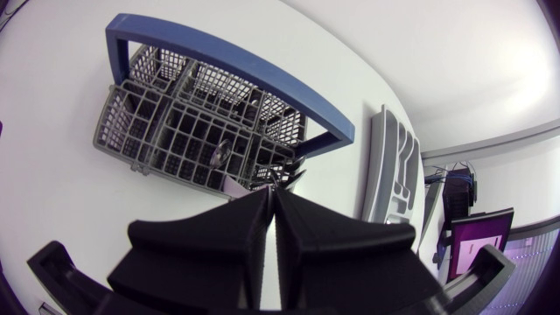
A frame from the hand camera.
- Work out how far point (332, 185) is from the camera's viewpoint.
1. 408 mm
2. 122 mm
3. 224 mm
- 1
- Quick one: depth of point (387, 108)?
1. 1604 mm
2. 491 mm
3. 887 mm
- 2
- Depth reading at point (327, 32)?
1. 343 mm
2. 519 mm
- 2
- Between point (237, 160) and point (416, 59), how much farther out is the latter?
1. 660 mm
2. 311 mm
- 2
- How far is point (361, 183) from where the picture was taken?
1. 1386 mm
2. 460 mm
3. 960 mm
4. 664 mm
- 2
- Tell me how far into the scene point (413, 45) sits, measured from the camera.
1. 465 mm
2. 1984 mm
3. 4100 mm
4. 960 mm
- 1
